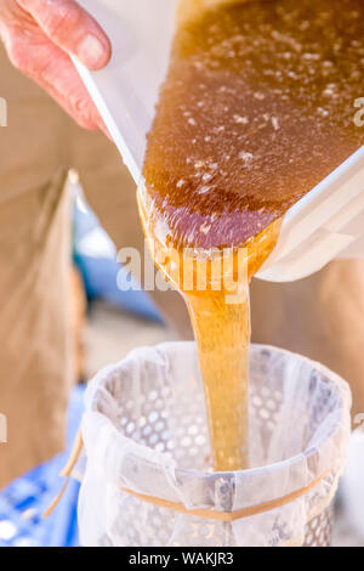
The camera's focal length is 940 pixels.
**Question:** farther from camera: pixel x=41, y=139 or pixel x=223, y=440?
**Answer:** pixel x=41, y=139

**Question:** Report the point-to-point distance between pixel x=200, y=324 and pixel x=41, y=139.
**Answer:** 39 cm

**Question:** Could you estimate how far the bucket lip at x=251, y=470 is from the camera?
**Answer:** 71 cm

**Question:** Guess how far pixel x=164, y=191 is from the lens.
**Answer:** 72 cm

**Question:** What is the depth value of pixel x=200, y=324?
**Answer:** 76 cm

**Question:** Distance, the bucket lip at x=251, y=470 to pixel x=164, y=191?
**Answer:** 22 cm

